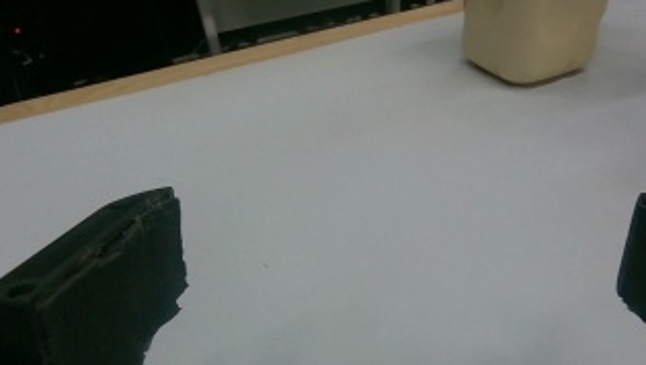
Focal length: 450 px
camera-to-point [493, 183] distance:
24.3 cm
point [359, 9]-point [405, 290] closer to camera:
Point [405, 290]
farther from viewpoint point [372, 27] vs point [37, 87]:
Point [37, 87]
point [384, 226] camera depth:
22.6 cm
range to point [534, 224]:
21.4 cm
